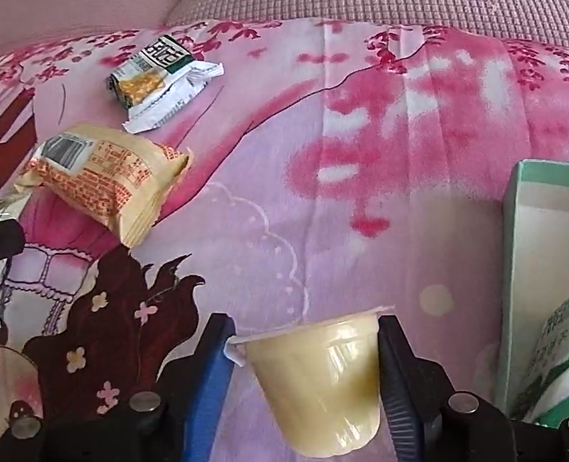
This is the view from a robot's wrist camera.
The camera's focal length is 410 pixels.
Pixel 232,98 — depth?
Estimated at 9.6 in.

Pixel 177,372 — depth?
Estimated at 3.5 in.

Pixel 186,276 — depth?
Estimated at 7.3 in.

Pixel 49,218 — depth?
Estimated at 8.5 in.

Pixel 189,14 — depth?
Estimated at 14.3 in.

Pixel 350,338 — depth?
Estimated at 3.8 in.

